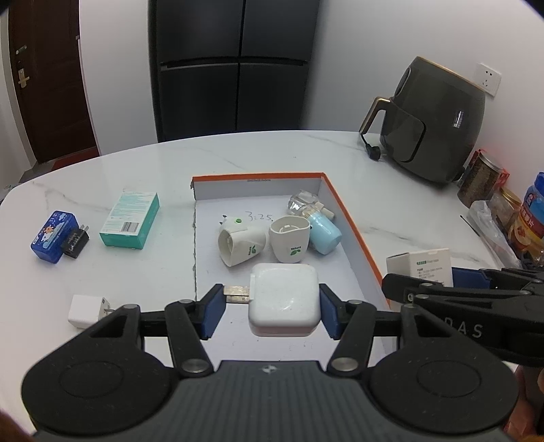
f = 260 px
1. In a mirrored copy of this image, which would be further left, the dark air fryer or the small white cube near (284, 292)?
the dark air fryer
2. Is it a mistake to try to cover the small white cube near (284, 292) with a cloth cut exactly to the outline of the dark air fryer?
no
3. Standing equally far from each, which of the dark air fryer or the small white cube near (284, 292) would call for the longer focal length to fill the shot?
the small white cube
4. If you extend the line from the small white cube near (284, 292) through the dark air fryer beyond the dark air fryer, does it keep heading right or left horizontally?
right
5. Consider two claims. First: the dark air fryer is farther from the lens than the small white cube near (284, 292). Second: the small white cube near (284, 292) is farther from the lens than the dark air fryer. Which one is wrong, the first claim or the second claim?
the second claim
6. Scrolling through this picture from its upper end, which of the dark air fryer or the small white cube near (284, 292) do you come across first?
the dark air fryer
